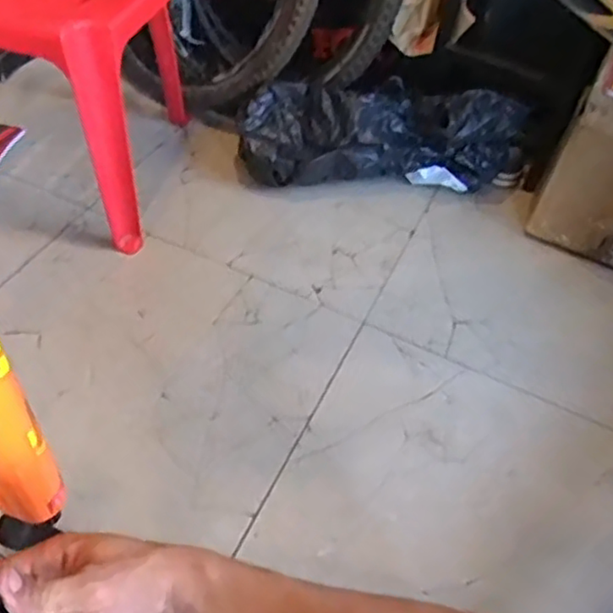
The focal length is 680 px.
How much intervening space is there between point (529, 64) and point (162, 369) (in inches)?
35.50

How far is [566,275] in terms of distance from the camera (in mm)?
1313

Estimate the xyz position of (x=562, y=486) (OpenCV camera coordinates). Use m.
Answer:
(0.372, 0.260, 1.039)

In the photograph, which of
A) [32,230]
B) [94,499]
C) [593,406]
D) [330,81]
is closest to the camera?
[94,499]

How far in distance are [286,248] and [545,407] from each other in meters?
0.52

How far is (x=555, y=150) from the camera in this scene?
4.889ft

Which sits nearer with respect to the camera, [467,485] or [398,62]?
[467,485]

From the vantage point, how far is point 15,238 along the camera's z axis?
4.076 feet

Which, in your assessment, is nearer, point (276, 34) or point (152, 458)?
point (152, 458)

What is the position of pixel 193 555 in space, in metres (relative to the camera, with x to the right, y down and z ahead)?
(-0.077, 0.166, 0.468)

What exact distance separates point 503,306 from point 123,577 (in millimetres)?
947

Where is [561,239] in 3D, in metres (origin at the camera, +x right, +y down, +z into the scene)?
(0.502, -0.135, 1.369)

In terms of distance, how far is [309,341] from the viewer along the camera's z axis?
1152mm

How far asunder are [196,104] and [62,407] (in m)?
0.82

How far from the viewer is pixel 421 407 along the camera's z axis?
1106 millimetres

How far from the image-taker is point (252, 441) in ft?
3.33

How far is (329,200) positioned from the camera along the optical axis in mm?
1400

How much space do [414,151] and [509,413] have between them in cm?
57.5

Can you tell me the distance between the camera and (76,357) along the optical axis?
1.10 meters

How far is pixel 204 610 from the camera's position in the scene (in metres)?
0.46

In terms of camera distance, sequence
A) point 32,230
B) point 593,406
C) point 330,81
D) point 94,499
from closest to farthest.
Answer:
point 94,499 → point 593,406 → point 32,230 → point 330,81

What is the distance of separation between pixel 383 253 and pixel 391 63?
599mm

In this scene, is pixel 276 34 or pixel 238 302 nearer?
pixel 238 302
